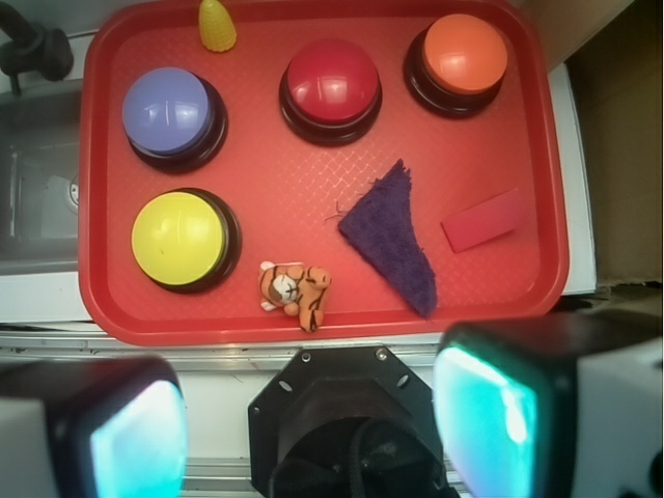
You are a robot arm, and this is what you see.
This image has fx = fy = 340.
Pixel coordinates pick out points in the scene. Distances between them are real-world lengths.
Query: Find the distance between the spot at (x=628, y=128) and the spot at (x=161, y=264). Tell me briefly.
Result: Around 40.5 cm, point to point.
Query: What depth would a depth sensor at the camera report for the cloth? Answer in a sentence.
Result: The cloth sits about 27.1 cm away.
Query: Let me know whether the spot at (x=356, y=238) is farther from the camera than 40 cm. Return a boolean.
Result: False
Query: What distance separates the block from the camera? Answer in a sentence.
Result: The block sits about 27.9 cm away.
